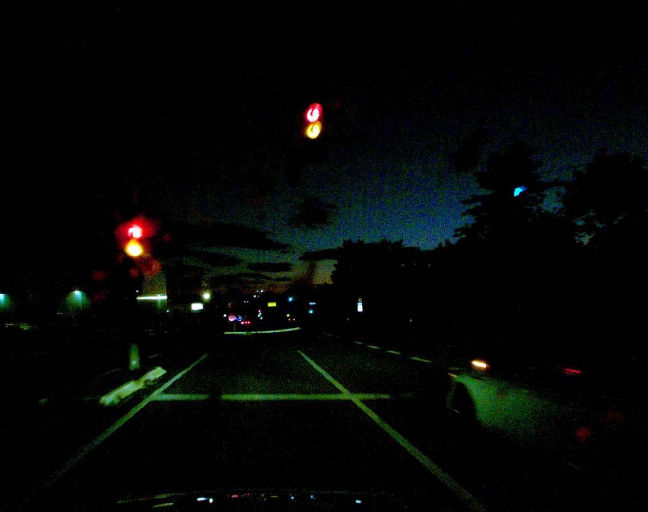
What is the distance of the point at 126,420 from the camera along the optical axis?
5976mm

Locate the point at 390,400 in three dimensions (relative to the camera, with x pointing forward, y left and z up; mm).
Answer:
(7983, -1114, -2464)

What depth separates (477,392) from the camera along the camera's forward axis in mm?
5407

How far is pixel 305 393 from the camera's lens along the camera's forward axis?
8.48m

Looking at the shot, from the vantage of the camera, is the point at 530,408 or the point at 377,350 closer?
the point at 530,408

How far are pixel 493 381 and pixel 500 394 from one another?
0.21 metres

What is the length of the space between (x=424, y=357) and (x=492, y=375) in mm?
10706

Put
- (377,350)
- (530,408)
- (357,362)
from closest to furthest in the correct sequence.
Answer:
(530,408) → (357,362) → (377,350)

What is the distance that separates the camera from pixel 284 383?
9.63m

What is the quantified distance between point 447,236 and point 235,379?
30.9 metres

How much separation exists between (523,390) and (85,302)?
68683mm

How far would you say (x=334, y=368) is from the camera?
41.7 ft

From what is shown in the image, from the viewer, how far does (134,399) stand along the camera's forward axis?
7.49 m

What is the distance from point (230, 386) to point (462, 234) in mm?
30717

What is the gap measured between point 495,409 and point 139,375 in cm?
762

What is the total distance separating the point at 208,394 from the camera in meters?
8.16

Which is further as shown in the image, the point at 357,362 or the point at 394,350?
the point at 394,350

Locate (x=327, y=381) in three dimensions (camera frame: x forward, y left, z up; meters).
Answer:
(9.97, -0.05, -2.73)

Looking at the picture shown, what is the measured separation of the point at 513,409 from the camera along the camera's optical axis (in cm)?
469

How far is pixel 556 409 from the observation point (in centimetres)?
413

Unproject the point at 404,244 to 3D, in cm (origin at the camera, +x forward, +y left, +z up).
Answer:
(6856, -1084, 135)

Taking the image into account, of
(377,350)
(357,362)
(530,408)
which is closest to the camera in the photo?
(530,408)
